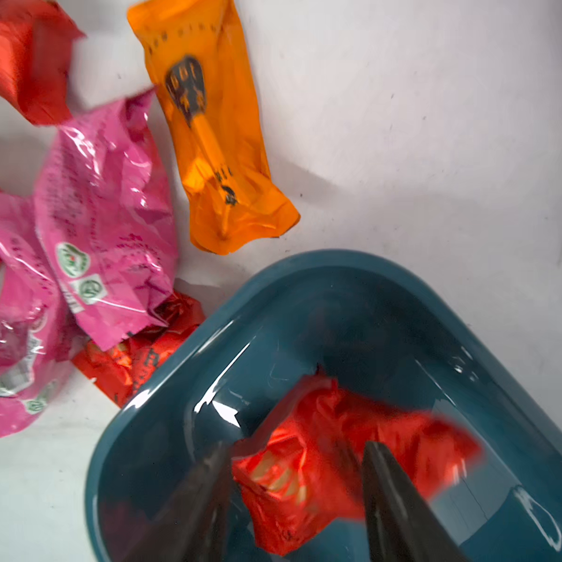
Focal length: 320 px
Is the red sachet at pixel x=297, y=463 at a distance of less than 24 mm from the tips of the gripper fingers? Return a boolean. True
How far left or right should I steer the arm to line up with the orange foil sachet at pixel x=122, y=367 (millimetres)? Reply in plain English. Something like 91 mm left.
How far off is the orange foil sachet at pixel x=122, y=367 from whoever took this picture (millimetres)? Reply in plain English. Close to 159 mm.
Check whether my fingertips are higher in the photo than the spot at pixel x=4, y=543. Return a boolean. True.
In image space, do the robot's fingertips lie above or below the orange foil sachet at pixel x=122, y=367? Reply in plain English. In the photo, the robot's fingertips are below the orange foil sachet at pixel x=122, y=367.
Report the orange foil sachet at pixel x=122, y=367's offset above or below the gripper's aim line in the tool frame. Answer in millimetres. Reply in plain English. Shift 20 mm down.
